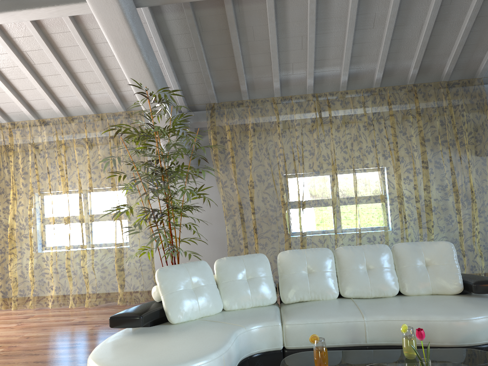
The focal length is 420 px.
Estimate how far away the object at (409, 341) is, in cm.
235.1
